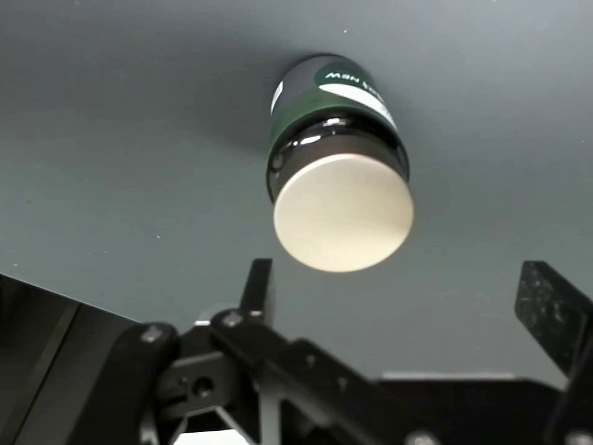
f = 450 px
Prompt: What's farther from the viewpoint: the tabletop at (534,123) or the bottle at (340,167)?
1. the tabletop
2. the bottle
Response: 1. the tabletop

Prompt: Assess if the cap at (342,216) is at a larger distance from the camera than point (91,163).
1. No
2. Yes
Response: 1. No

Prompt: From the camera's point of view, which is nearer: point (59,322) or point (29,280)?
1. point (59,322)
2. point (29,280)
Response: 2. point (29,280)

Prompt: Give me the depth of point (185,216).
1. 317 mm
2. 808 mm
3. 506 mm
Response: 1. 317 mm

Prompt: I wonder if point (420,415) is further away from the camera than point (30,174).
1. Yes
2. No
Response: 2. No

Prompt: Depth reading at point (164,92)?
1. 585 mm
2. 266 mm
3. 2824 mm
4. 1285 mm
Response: 2. 266 mm

